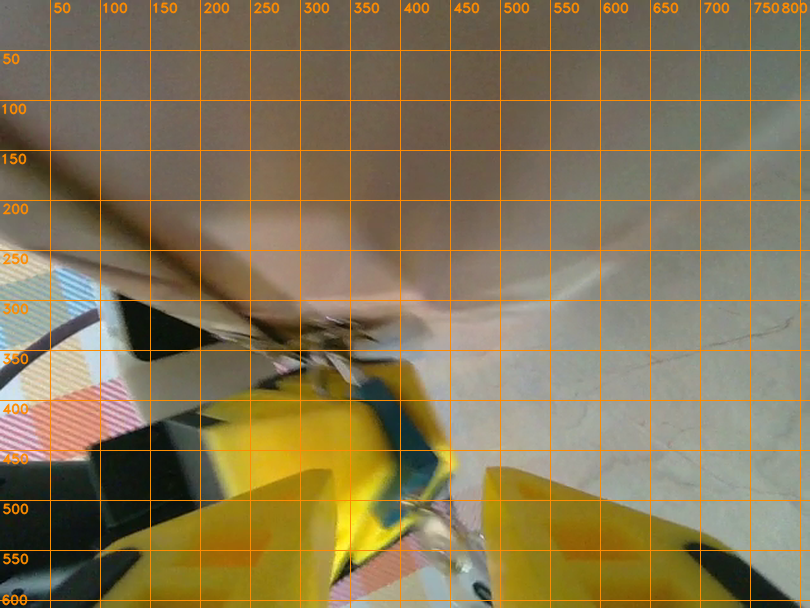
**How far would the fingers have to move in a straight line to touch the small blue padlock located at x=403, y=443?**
1.0 centimeters

